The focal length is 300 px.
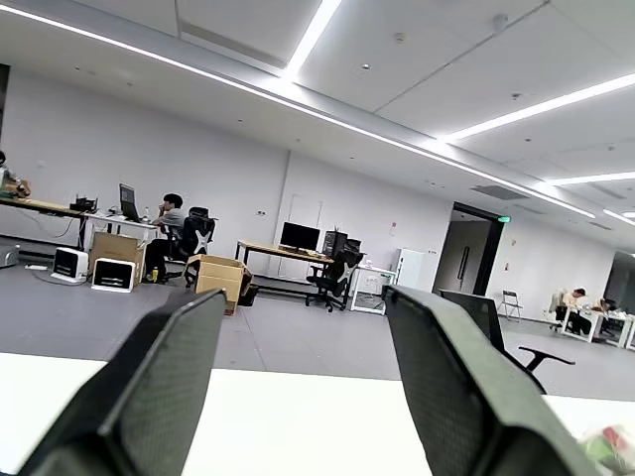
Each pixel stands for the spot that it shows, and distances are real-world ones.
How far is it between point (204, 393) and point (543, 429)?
0.254 feet

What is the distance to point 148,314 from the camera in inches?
2.82

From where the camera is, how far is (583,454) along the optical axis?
46 mm

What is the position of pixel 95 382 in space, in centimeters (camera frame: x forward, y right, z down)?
(5.5, -4.0, 2.2)

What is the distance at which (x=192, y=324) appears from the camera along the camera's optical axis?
2.98 inches

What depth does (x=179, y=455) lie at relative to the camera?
0.068m

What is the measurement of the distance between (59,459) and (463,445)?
0.228 feet

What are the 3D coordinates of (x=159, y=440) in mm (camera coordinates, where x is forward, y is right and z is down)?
(61, -31, 36)

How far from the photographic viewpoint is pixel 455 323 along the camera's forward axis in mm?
70

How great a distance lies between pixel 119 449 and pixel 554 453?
7.0 centimetres

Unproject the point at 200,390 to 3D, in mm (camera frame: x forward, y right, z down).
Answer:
(81, -30, 35)

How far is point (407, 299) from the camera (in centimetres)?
8.2

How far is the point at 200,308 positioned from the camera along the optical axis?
8.0cm

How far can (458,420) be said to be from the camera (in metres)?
0.060

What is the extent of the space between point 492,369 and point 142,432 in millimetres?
68

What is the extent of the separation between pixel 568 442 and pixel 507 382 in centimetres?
1.2

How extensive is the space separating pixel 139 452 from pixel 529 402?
0.232ft

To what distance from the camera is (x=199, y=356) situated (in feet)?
0.263
